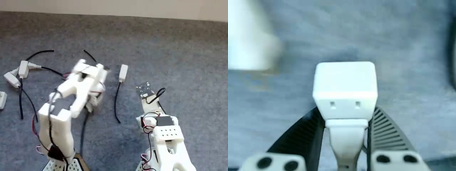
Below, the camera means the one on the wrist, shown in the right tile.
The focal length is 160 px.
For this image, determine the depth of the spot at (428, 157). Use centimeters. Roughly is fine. ~20 centimeters
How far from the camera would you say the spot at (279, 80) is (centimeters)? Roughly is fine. ~10 centimeters
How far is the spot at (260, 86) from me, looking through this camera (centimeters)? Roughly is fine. ~10 centimeters
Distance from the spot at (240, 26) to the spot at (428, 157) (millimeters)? ~228 millimeters
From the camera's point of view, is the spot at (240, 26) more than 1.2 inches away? yes
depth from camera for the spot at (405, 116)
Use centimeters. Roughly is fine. ~13 centimeters
